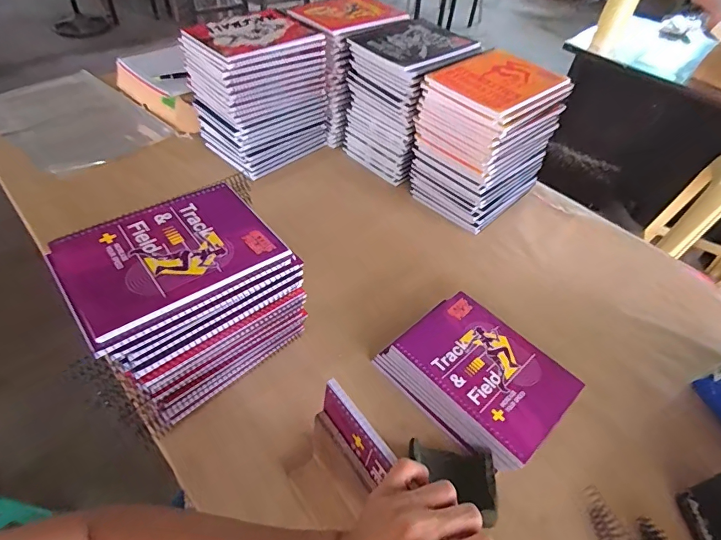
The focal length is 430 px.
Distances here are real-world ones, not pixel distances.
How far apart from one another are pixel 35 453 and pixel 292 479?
144.2 cm

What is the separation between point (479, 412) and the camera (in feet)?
1.693

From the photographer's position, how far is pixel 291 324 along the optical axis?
586 millimetres

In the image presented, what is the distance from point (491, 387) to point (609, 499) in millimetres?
178

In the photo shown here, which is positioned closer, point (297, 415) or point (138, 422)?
point (138, 422)

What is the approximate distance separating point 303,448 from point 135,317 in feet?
0.823

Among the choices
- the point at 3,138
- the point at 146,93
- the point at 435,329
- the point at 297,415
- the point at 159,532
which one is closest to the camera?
the point at 159,532

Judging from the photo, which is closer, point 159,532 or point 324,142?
point 159,532

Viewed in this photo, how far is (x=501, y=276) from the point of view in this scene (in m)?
0.780

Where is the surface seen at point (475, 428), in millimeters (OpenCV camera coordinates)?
(136, 188, 509)

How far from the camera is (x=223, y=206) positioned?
0.524 metres

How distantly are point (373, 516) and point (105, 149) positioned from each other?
1.014 meters

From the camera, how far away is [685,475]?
52.7 centimetres

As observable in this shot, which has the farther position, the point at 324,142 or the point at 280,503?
the point at 324,142

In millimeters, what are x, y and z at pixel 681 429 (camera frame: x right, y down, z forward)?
(432, 215, 579)

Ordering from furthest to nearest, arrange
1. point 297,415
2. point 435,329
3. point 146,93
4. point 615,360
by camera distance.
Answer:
point 146,93 > point 615,360 > point 435,329 > point 297,415

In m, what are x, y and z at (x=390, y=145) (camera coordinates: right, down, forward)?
(0.061, -0.253, 0.874)

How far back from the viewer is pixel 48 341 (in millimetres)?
1809

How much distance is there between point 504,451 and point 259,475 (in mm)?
286

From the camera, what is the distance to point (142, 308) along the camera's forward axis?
0.409 meters

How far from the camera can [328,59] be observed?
861 millimetres

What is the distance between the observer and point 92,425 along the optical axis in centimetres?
152.2

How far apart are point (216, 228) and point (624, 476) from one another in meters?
0.573
